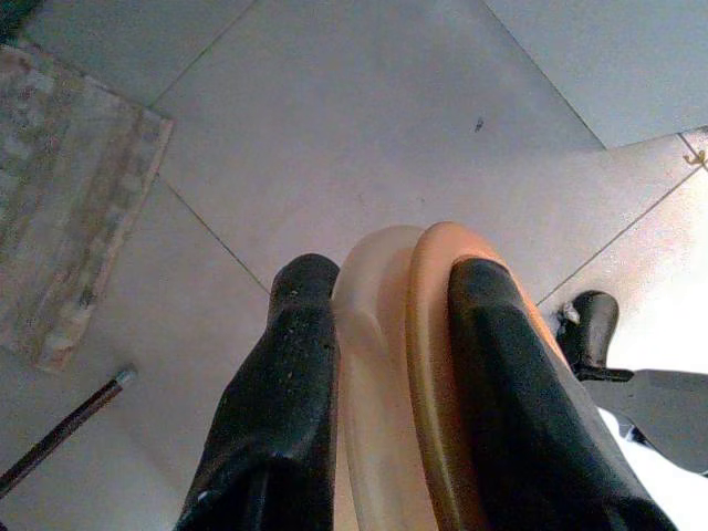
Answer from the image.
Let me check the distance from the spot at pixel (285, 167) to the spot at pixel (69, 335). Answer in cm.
44.5 cm.
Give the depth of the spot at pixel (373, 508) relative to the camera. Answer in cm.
6.8 cm.
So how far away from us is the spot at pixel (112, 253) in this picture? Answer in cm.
69.9 cm.
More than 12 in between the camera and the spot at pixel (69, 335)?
Yep.
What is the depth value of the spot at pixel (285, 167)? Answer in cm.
65.9 cm.
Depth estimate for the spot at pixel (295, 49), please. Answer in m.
0.636 m.
